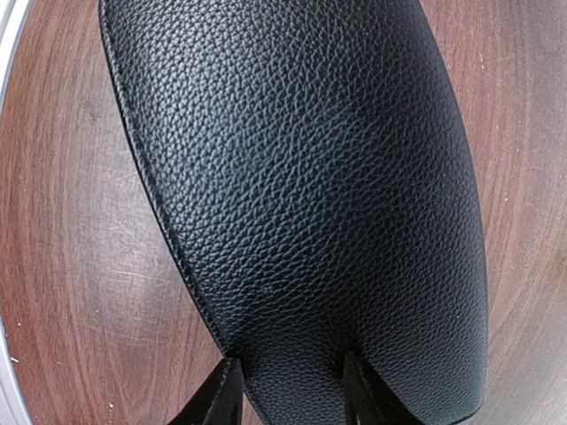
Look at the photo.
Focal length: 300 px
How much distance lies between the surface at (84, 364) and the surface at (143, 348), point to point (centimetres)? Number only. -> 4.1
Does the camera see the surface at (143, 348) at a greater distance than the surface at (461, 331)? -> yes
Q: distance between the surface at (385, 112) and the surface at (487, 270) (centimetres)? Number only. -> 10.4
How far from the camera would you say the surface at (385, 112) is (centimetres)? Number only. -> 7.8
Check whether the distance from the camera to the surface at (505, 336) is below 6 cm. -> no
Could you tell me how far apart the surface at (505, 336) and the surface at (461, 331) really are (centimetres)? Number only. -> 8.4
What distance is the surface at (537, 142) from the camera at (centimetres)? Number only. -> 11.8
